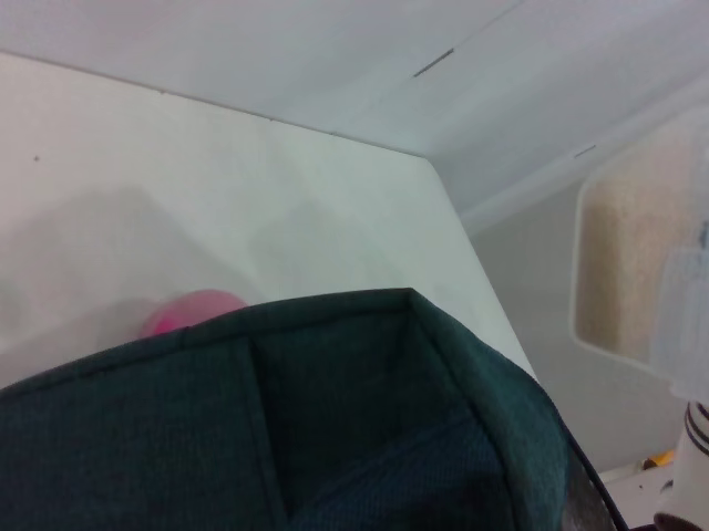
Point (x=52, y=59) to point (x=594, y=55), how far? (Unit: metres) Answer: 0.592 metres
Which object has the greater depth, point (x=607, y=440) or point (x=594, y=55)? Answer: Point (x=607, y=440)
I'm checking: point (x=27, y=138) further than 0.21 metres from the camera? (yes/no) Answer: Yes
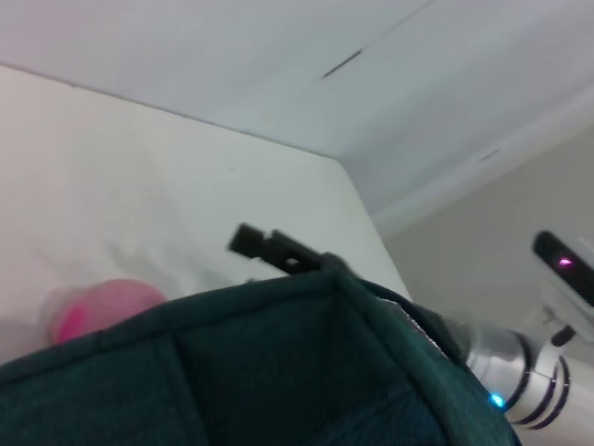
Point (x=139, y=118) to point (x=330, y=47), how far? (Unit: metres) Answer: 0.176 metres
Which object has the greater depth, point (x=100, y=252) or point (x=139, y=118)? Answer: Point (x=139, y=118)
I'm checking: point (x=134, y=1) further than 0.3 metres from the camera? (yes/no) Answer: Yes
